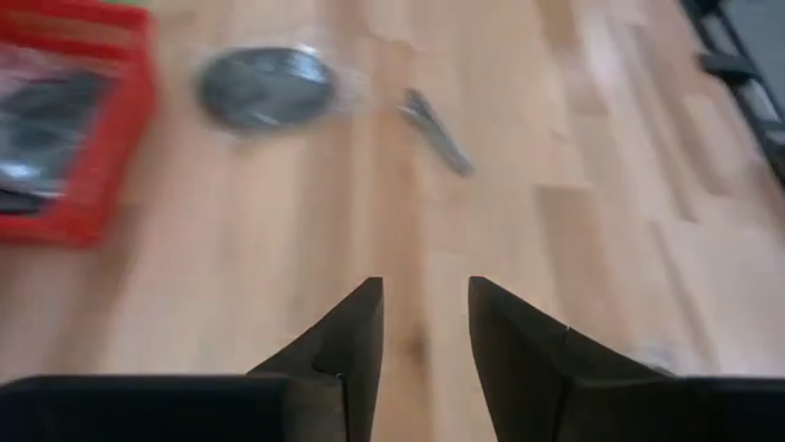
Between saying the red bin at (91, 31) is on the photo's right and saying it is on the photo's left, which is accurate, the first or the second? the second
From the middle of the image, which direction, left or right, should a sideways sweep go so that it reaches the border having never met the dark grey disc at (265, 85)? right
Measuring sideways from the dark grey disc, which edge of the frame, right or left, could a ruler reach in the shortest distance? left
